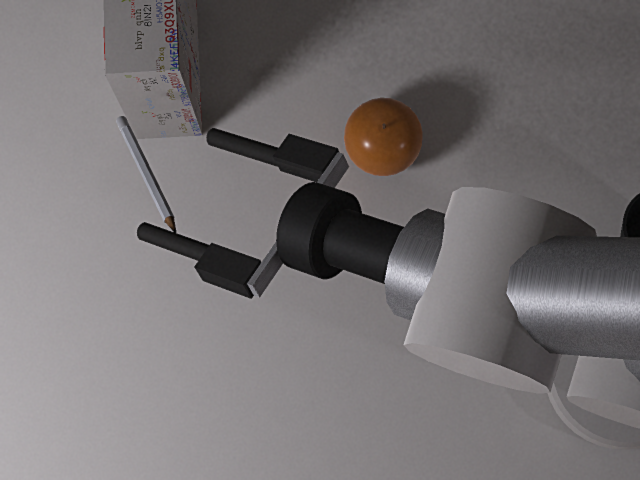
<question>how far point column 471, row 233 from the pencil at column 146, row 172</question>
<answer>I get 32cm.</answer>
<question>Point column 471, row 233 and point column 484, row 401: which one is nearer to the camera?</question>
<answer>Point column 471, row 233, I think.</answer>
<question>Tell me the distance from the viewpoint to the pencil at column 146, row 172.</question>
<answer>Depth: 136cm.</answer>
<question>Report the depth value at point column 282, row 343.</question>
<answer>It's about 155cm away.</answer>
